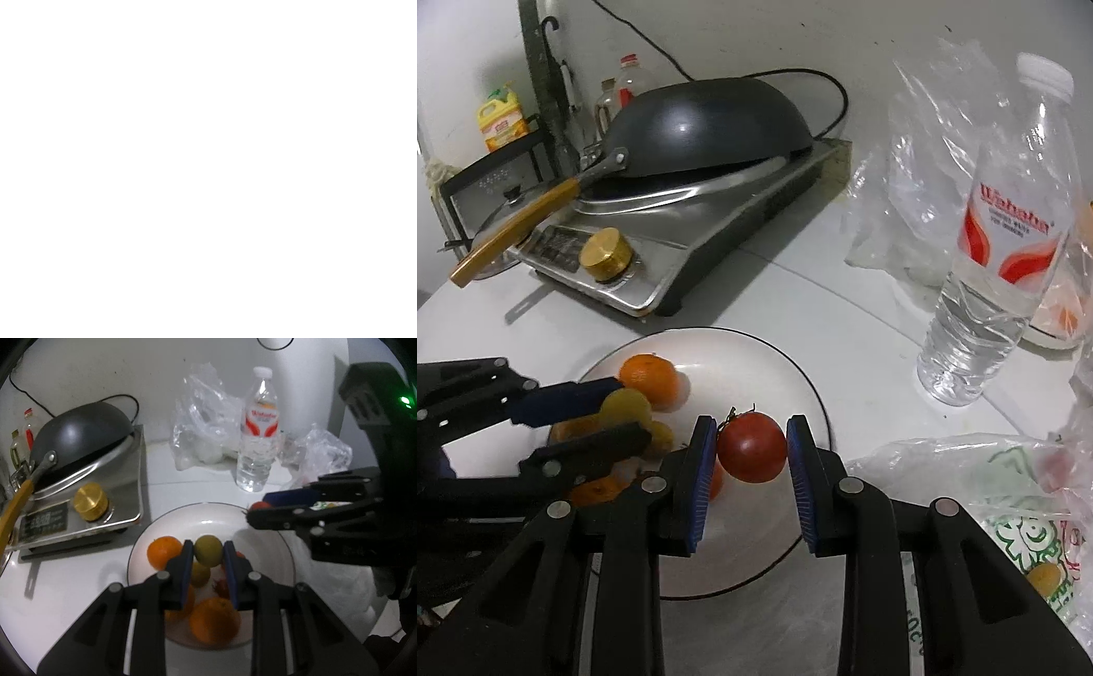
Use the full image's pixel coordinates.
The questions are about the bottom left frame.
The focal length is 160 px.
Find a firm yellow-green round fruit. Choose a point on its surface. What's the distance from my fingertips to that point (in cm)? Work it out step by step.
Where the fingertips would meet: at (207, 547), depth ≈ 13.1 cm
Firm yellow-green round fruit: at (209, 551), depth ≈ 11.0 cm
Forward = object depth − fingertip depth = 11.0 − 13.1 = -2.1 cm
Right of the fingertips ≈ 0.2 cm
Down from the fingertips ≈ -0.3 cm
Distance = √(forward² + right² + down²) = √((-2.1)² + 0.2² + (-0.3)²) = 2.1 cm
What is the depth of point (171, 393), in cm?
42.1
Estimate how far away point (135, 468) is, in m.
0.200
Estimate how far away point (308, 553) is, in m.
0.186
